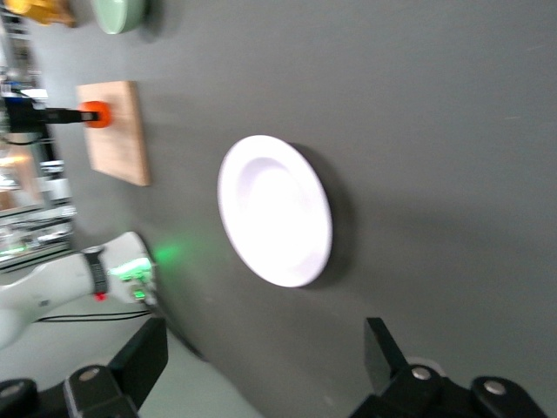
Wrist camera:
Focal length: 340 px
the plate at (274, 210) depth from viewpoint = 49.8 cm
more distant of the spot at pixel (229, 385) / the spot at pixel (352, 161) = the spot at pixel (229, 385)
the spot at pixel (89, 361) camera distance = 86.6 cm
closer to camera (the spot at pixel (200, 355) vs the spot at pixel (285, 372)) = the spot at pixel (285, 372)
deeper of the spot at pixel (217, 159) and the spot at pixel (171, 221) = the spot at pixel (171, 221)
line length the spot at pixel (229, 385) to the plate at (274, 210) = 51.7 cm
